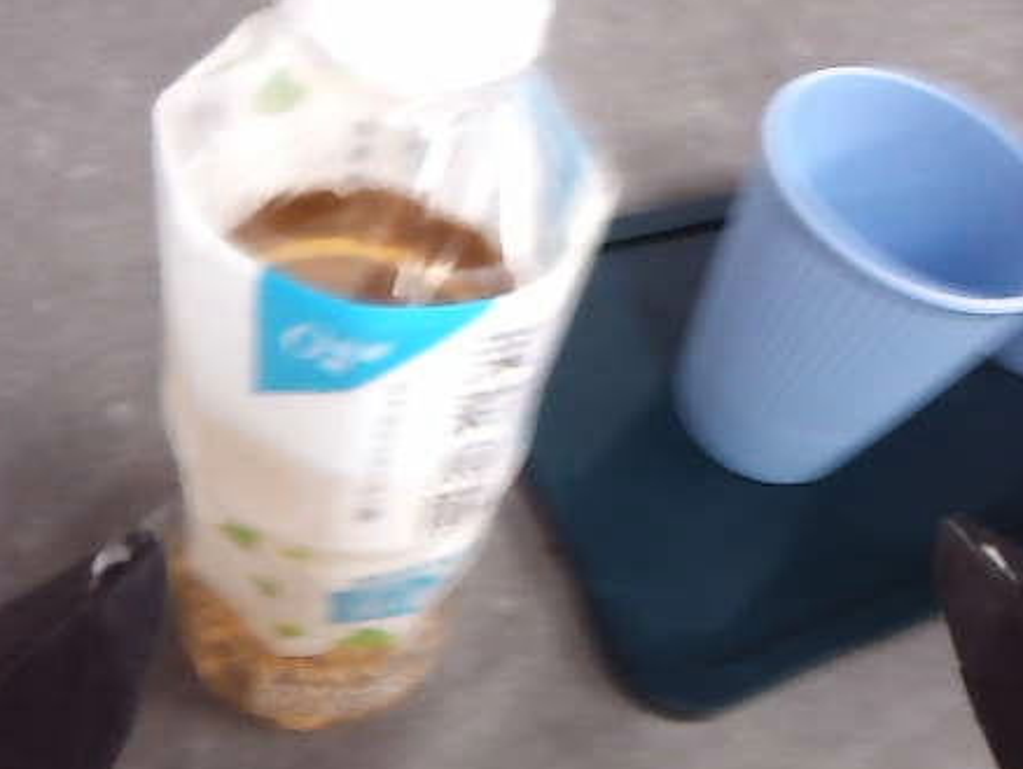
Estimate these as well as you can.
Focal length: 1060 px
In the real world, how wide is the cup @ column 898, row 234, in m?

0.079 m.

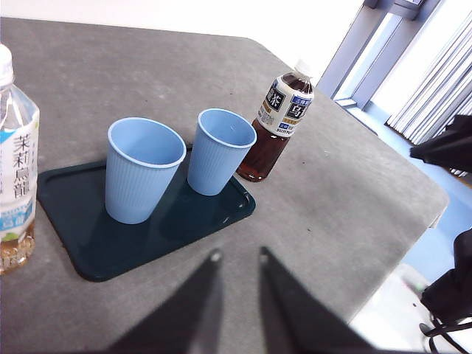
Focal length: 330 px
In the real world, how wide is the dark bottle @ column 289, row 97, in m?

0.061 m.

